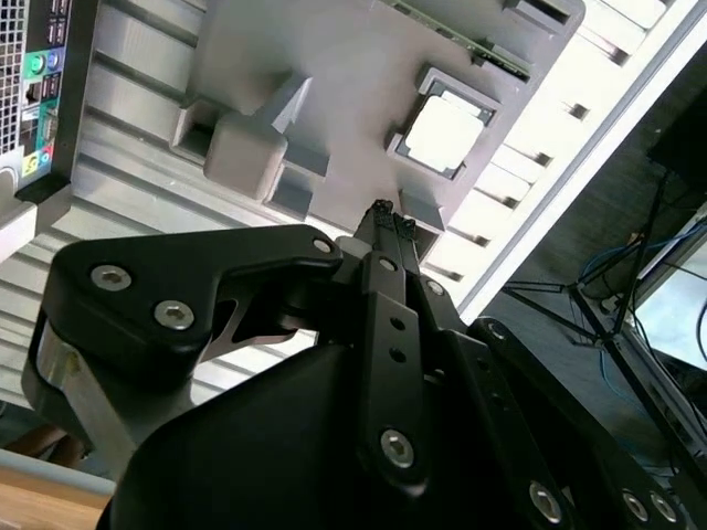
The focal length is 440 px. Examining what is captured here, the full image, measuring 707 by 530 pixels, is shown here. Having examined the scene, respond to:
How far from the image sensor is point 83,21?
27.3 cm

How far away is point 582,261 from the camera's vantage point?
135.2 cm

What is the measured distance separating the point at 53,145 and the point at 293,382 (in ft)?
1.095

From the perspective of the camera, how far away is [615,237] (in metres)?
1.303

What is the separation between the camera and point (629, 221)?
4.171ft

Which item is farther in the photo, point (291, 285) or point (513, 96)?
point (513, 96)

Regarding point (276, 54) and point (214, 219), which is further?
point (214, 219)

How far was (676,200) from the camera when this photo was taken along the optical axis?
1.194 metres

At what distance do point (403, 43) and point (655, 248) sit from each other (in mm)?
1070

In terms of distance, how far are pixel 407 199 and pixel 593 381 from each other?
1.596m

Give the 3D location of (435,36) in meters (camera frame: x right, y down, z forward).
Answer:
(0.054, -0.146, 0.280)

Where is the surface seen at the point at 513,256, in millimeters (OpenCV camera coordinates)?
(138, -5, 374)

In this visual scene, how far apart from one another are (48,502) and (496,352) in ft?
3.289

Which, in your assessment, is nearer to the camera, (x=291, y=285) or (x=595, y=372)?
(x=291, y=285)

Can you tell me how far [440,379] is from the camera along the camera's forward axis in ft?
0.311

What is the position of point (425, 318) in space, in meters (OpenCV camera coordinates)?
(0.019, 0.014, 0.112)

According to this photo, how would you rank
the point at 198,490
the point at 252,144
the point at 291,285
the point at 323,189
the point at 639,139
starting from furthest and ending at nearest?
the point at 639,139 > the point at 323,189 > the point at 252,144 > the point at 291,285 > the point at 198,490

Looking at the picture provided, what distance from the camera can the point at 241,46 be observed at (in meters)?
0.289

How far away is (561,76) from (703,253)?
1.162 meters

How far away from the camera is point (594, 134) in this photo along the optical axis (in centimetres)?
31.8

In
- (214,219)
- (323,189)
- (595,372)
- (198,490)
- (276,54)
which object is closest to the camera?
(198,490)

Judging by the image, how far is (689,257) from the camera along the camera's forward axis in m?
1.155

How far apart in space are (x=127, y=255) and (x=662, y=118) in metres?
1.377
